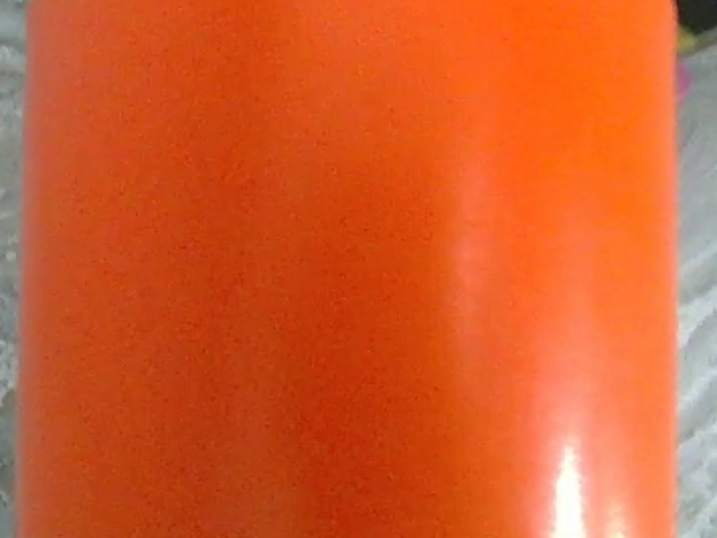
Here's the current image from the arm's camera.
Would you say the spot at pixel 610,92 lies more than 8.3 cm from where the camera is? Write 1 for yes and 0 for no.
0
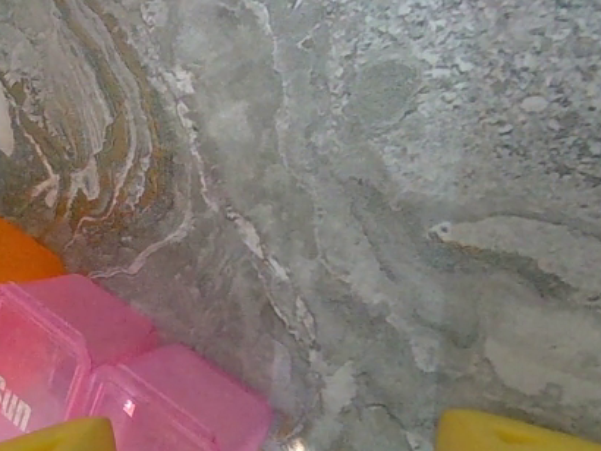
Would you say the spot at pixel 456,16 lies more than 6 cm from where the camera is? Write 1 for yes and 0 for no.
1
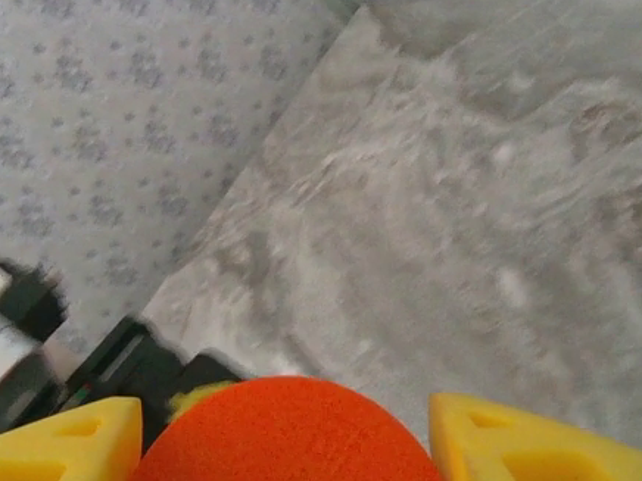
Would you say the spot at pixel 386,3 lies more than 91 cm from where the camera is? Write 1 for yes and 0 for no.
0
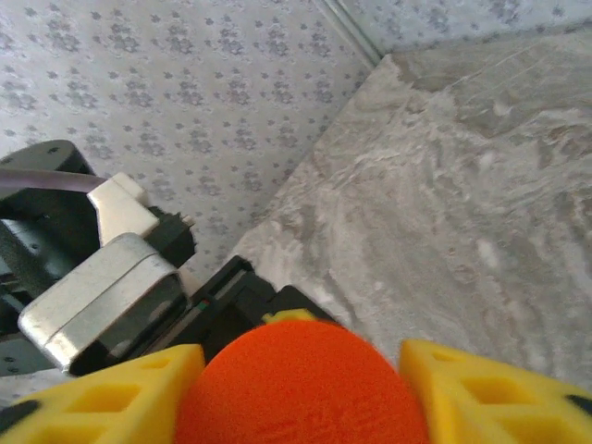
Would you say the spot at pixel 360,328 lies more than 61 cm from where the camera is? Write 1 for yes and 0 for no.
0
